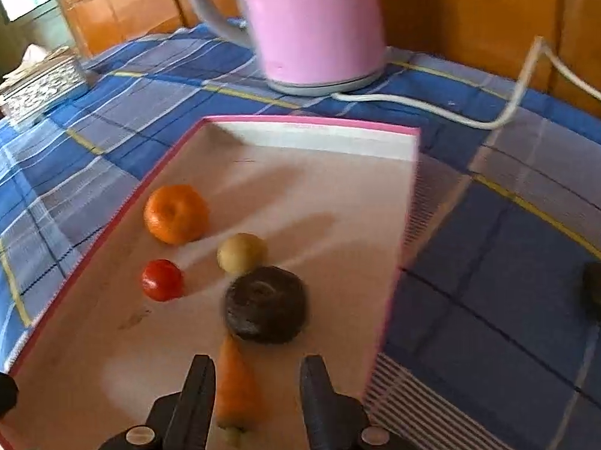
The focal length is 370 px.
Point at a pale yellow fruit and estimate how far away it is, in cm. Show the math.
Location: (241, 253)
Opposite edges: (218, 264), (264, 241)
Size in the image = sqrt((264 - 218)^2 + (264 - 241)^2) = 51 px
True size: about 3.0 cm
Distance from the camera = focal length * true size / size in the image = 370 * 3.0 / 51 = 21.8 cm
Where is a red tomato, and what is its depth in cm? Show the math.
Location: (161, 279)
Opposite edges: (140, 280), (184, 280)
Size in the image = 184 - 140 = 44 px
True size: about 2.6 cm
Distance from the camera = focal length * true size / size in the image = 370 * 2.6 / 44 = 21.9 cm
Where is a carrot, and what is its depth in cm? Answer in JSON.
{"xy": [238, 391], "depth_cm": 16.4}
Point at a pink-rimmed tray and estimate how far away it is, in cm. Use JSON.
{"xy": [325, 208], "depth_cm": 24.3}
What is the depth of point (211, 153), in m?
0.312
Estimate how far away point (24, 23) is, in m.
2.798
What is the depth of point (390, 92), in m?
0.328
